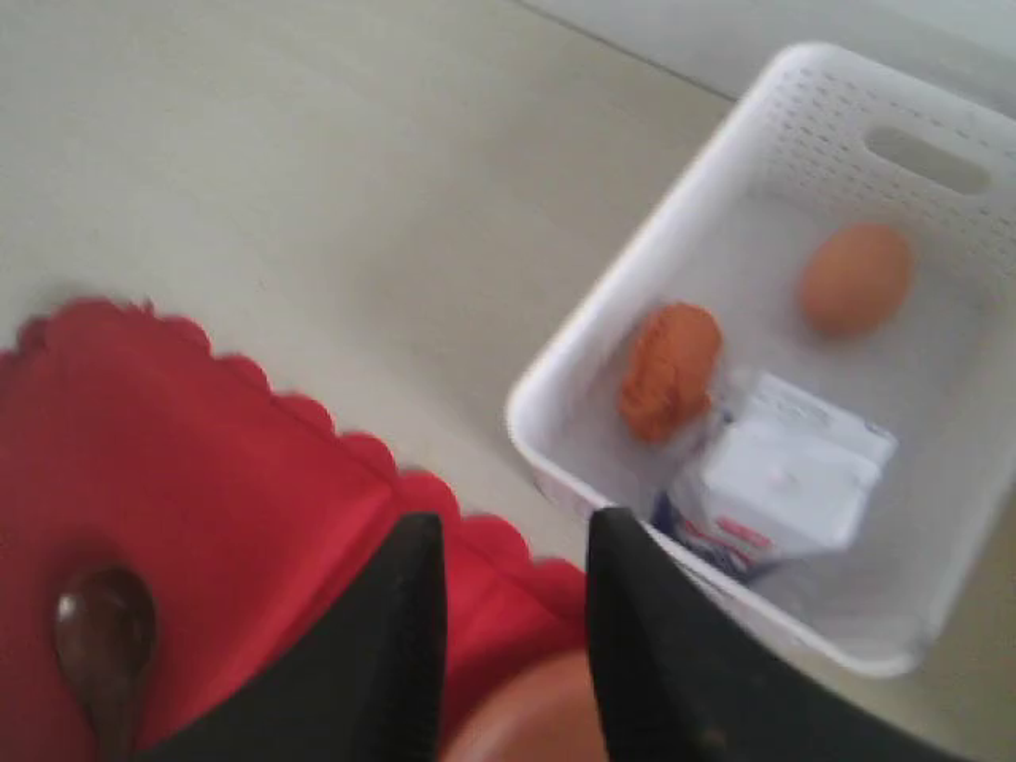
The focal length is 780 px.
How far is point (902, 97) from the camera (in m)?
0.317
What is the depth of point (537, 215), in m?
0.406
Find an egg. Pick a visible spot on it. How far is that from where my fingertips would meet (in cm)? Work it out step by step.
Where the fingertips would meet: pixel (515, 570), depth ≈ 12.0 cm
Egg: pixel (858, 278), depth ≈ 34.3 cm
Forward = object depth − fingertip depth = 34.3 − 12.0 = 22.3 cm
Right of the fingertips ≈ 15.2 cm
Down from the fingertips ≈ -6.5 cm
Total distance = √(forward² + right² + down²) = √(22.3² + 15.2² + (-6.5)²) = 27.8 cm
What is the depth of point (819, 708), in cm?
6.8
